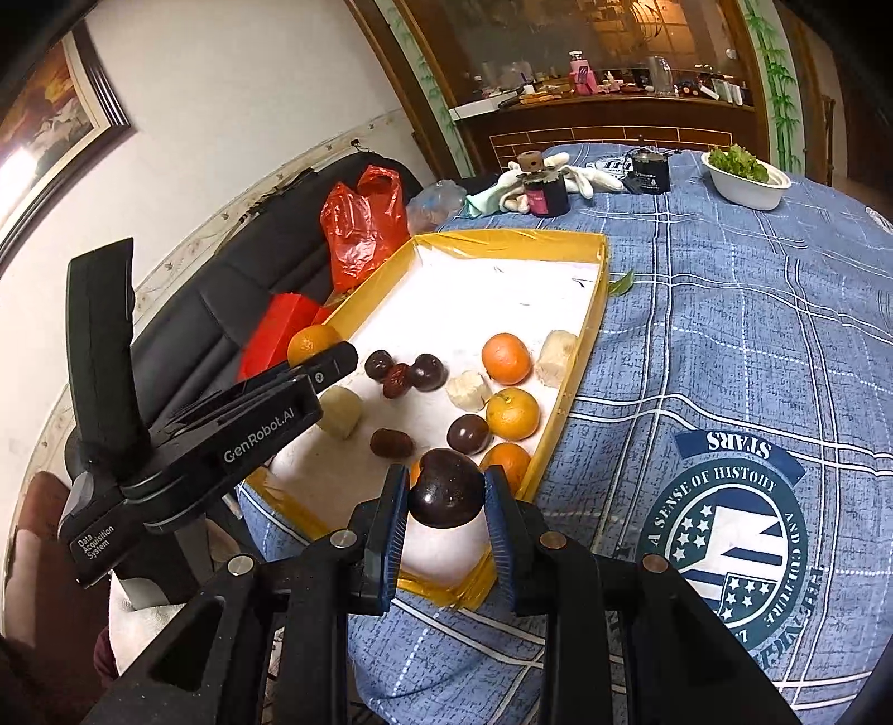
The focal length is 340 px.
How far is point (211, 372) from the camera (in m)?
0.916
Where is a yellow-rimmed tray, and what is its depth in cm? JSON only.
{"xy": [451, 290], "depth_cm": 35.1}
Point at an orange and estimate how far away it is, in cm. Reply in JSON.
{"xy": [503, 356], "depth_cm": 22.9}
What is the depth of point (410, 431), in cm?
24.9
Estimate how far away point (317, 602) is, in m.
0.056
